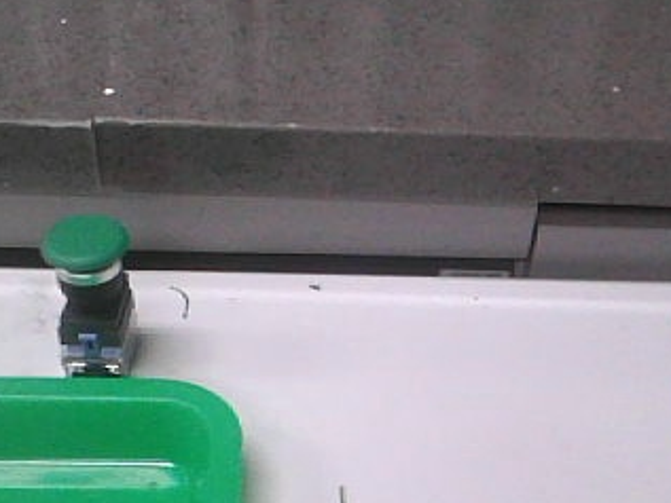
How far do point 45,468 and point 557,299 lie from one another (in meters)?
0.274

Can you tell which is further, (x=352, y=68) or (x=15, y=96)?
(x=352, y=68)

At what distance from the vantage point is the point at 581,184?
522 millimetres

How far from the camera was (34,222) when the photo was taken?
55.0cm

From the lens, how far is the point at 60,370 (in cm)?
50.0

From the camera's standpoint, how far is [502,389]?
499mm

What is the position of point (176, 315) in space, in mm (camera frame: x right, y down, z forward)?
(-82, 33, 534)

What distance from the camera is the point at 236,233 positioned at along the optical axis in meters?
0.559

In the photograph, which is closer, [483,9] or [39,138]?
[39,138]

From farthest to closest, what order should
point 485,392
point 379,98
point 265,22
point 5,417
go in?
1. point 265,22
2. point 379,98
3. point 485,392
4. point 5,417

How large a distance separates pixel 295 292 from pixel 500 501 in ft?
0.542

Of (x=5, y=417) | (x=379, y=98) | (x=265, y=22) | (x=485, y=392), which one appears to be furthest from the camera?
(x=265, y=22)

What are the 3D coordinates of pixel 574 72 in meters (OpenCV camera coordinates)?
(0.127, -0.094, 0.558)

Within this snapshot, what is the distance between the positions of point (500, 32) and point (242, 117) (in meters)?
0.170

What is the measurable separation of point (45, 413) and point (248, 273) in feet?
0.509

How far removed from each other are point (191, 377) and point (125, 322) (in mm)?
42

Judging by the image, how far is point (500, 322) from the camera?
21.20 inches

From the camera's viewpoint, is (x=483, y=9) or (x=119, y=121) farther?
(x=483, y=9)

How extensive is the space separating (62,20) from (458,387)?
0.299m

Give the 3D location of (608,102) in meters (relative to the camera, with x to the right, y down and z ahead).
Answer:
(0.138, -0.076, 0.535)

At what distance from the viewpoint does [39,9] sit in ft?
1.950

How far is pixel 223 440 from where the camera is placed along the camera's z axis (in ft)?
1.405

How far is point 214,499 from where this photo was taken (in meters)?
0.405
